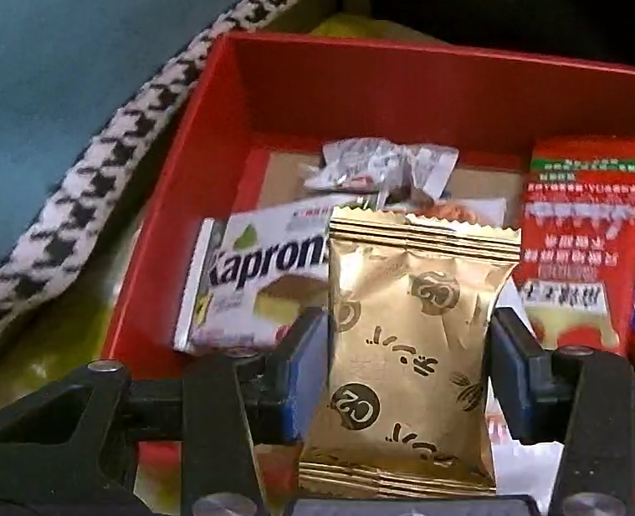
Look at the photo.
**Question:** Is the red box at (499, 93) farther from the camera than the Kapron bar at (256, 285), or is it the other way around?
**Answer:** red box

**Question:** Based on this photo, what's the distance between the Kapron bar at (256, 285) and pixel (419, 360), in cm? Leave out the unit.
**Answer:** 9.3

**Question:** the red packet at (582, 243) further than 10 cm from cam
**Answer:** yes

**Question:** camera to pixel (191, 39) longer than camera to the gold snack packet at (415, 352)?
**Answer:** yes

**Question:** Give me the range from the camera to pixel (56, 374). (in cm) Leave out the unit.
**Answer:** 27.0

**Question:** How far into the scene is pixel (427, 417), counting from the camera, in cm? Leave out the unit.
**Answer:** 14.8

